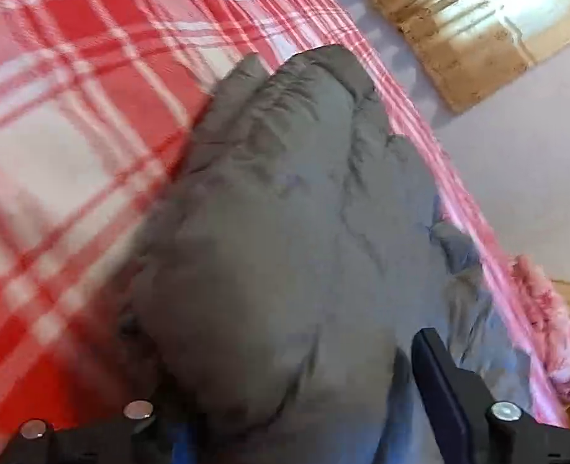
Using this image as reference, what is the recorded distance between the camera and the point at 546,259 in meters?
1.916

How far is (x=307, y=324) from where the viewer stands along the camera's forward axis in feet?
0.333

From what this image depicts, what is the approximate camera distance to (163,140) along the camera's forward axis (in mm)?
160

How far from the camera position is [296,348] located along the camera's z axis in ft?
0.312

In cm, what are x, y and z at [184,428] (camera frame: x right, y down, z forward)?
(-2.4, 4.6, 7.9)

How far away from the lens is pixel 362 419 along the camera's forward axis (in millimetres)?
94

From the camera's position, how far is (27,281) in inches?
3.54

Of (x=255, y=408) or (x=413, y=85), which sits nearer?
(x=255, y=408)

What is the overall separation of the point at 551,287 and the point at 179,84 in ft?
4.945

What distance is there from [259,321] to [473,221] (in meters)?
1.096

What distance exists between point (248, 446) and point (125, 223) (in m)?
0.084

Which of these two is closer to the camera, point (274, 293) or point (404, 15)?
point (274, 293)

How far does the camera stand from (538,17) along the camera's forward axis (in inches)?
58.47

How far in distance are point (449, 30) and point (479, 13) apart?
0.644 feet

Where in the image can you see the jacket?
(304, 211)

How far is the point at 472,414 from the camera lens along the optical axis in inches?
2.97

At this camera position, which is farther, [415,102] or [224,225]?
[415,102]

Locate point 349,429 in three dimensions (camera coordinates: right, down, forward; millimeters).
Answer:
(16, 52, 91)
